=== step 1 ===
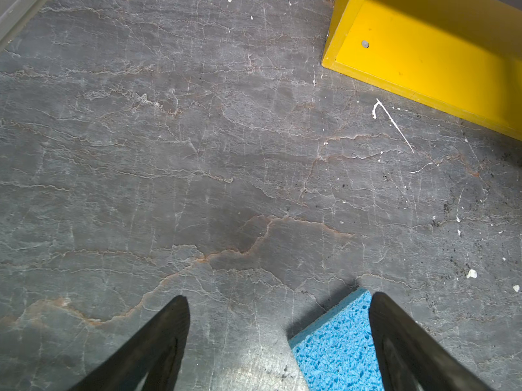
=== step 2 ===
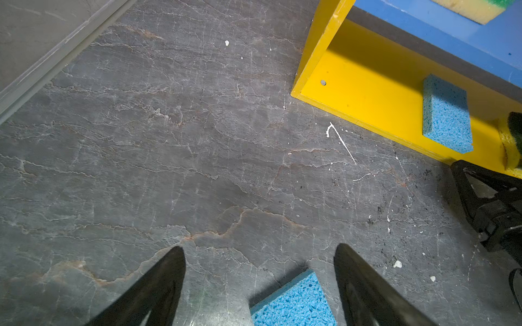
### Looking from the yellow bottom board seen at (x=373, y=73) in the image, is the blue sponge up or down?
Down.

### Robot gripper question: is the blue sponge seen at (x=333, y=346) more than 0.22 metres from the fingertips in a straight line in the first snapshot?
No.

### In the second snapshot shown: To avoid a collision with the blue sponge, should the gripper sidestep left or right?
Left.

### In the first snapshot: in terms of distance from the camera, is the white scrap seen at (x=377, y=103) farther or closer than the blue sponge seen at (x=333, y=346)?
Farther.

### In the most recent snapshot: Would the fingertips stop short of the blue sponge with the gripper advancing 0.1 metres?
Yes.

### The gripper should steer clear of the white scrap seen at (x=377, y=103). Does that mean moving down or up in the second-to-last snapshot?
Down.

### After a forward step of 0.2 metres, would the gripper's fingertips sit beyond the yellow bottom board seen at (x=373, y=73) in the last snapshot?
No.

